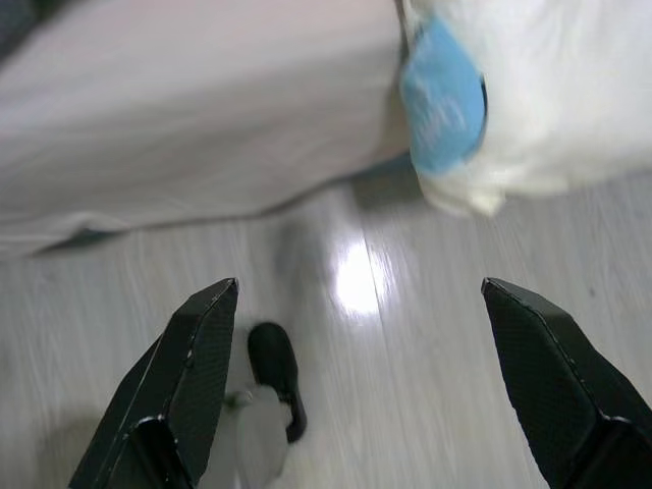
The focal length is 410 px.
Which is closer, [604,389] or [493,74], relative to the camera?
[604,389]

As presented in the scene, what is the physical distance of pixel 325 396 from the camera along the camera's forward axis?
2.021ft

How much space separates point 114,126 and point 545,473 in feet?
1.010

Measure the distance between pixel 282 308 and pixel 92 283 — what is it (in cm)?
29.7

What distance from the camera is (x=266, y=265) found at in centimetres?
63.7

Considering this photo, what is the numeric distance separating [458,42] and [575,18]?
7.5cm

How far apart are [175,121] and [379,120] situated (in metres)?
0.158

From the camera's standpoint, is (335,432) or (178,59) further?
(335,432)

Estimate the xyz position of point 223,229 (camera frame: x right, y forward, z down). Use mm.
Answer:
(-158, 635, -16)

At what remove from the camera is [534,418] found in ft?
0.277

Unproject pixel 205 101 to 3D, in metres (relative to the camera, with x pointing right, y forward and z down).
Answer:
(-0.084, 0.285, -0.096)

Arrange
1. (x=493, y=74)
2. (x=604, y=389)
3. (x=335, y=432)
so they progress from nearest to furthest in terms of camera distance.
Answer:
(x=604, y=389) < (x=493, y=74) < (x=335, y=432)

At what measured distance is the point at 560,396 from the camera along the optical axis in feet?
0.248

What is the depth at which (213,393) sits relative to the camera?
86mm

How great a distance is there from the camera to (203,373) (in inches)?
3.23

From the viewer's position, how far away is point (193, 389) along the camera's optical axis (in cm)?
7.7

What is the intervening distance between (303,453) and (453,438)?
22.8cm

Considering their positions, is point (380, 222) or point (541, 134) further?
point (380, 222)

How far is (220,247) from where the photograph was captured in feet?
2.086

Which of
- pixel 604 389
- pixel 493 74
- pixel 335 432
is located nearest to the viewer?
pixel 604 389

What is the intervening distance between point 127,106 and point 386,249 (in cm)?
44.5

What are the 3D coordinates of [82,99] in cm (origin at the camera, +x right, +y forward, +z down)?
(-16.3, 27.5, -9.4)

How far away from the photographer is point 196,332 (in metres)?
0.082
